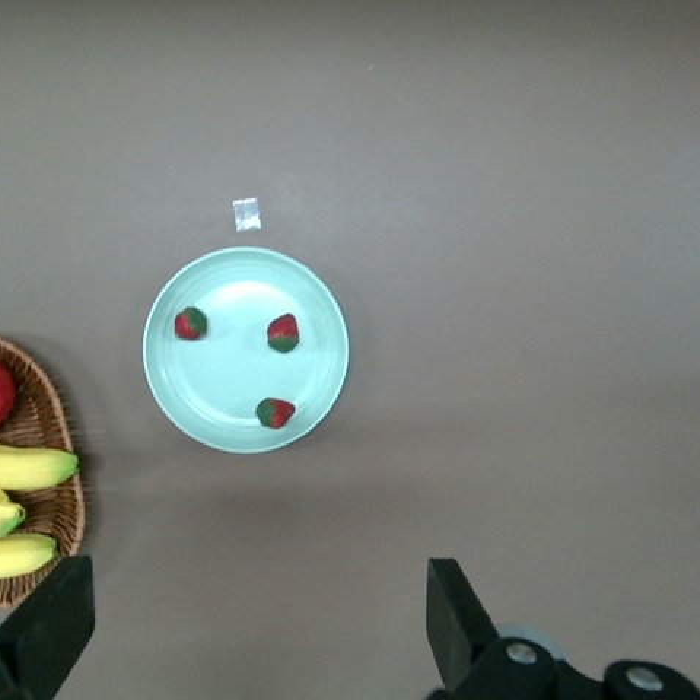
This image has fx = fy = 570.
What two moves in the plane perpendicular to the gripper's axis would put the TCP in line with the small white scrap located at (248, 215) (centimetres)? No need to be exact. left: 4 centimeters, then up: 17 centimeters
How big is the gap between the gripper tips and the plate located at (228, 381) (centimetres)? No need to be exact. 41 centimeters
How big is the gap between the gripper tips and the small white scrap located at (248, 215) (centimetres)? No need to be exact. 44 centimeters
